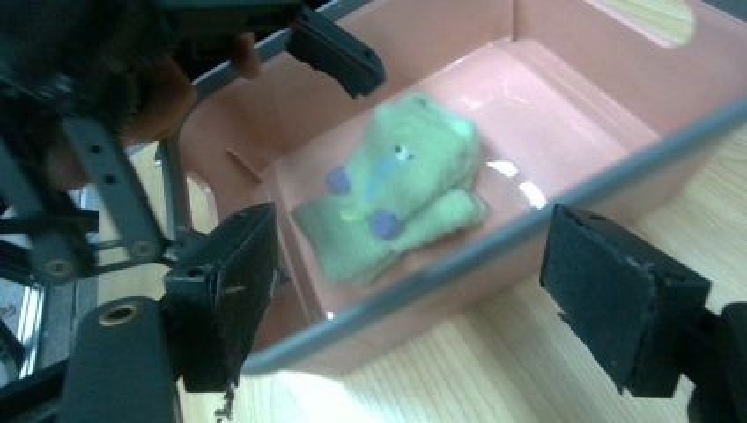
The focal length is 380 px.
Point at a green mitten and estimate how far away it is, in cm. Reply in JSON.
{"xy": [397, 201], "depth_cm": 20.6}
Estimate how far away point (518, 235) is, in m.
0.135
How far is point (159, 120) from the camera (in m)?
0.153
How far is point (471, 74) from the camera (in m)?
0.292
